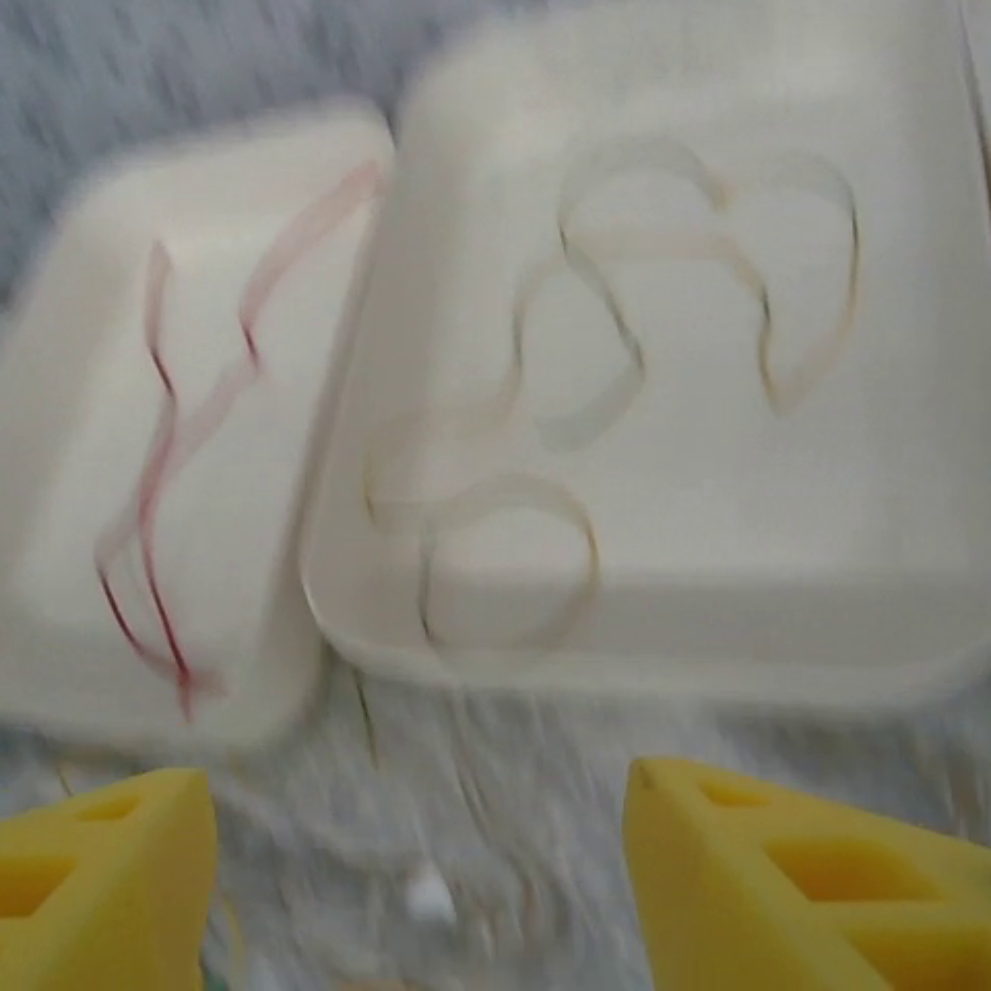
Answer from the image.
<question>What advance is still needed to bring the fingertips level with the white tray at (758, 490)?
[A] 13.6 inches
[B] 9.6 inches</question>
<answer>[B]</answer>
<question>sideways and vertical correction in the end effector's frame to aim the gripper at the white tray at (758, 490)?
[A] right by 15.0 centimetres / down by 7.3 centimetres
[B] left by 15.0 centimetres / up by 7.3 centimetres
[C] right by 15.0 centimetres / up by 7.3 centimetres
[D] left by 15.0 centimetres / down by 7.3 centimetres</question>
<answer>[A]</answer>
